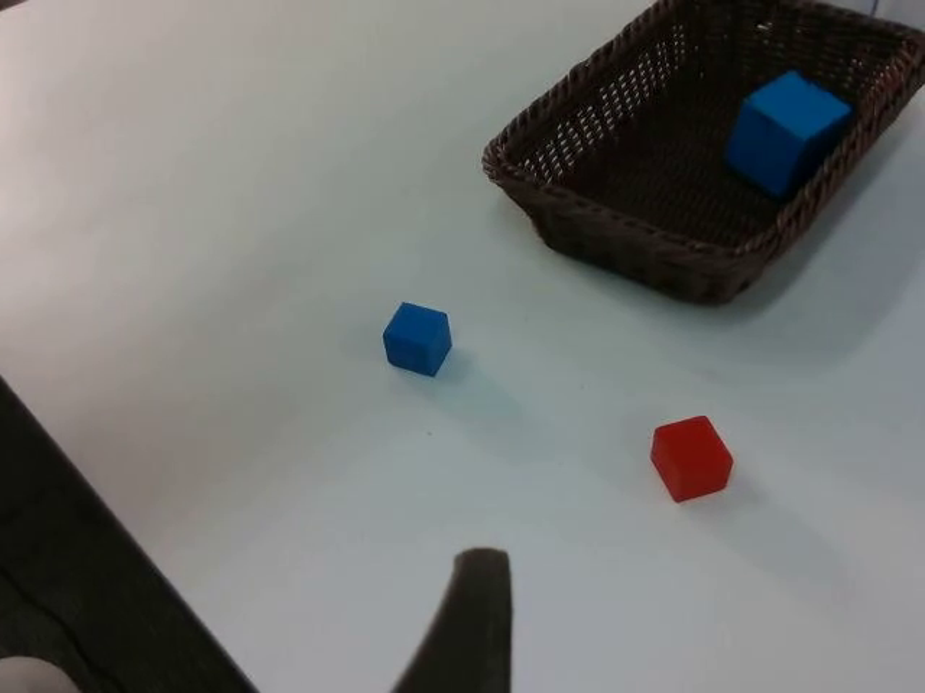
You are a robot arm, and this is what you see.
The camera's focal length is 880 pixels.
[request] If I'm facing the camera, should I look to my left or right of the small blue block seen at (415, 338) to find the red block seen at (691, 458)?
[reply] left
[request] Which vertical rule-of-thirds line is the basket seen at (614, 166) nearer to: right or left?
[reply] right
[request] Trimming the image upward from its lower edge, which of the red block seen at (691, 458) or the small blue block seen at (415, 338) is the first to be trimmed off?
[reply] the red block
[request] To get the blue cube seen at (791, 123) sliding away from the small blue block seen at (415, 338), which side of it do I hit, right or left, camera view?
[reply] left
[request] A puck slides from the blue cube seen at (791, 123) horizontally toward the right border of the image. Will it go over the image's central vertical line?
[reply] no
